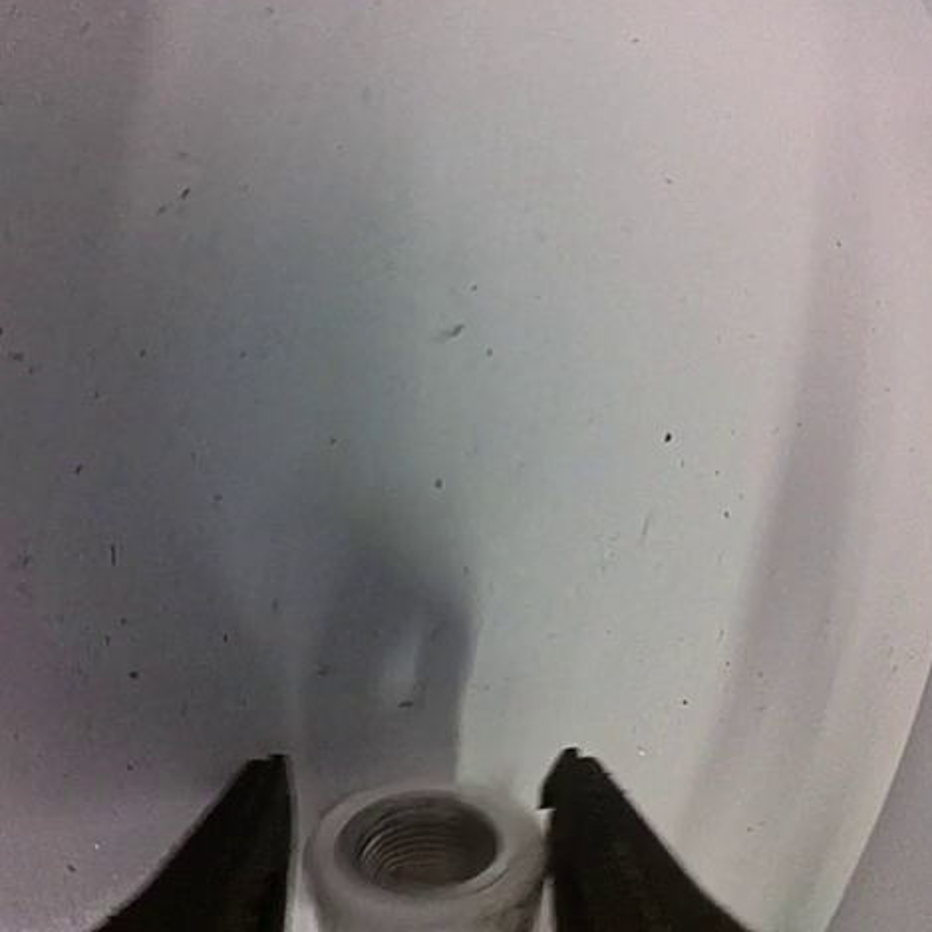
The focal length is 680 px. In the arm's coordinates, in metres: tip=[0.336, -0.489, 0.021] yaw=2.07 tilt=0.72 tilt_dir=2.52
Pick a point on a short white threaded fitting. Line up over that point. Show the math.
Short white threaded fitting: pixel (422, 853)
Where the gripper would land: (372, 739)
Error right in the image ≈ 0.001 m
Error up in the image ≈ -0.019 m
Image right, in the arm's axes = (cos(yaw), sin(yaw)) = (cos(2.07), sin(2.07)) = (-0.479, 0.878)
Image up, in the arm's axes = (-sin(yaw), cos(yaw)) = (-0.878, -0.479)
Move = error right × image right + error up × image up = 0.001 × (-0.479, 0.878) + (-0.019) × (-0.878, -0.479) = (0.016, 0.010) m
Target = tip + move = (0.336, -0.489) + (0.016, 0.010) = (0.352, -0.479) m
Length of the move = √(0.016² + 0.010²) = 0.019 m
Already lined up (within 0.02 m)? 0.019 < 0.02, so yes
